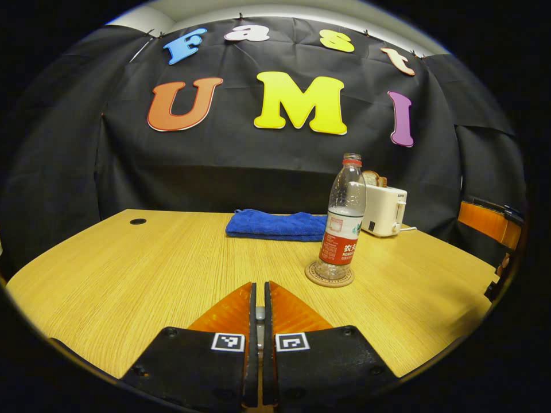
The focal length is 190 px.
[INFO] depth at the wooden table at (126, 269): 20.7 centimeters.
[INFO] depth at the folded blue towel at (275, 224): 44.5 centimeters.
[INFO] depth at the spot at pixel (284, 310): 9.8 centimeters.
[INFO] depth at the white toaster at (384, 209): 43.6 centimeters.
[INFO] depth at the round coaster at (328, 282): 25.4 centimeters.
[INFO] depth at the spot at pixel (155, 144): 52.6 centimeters.
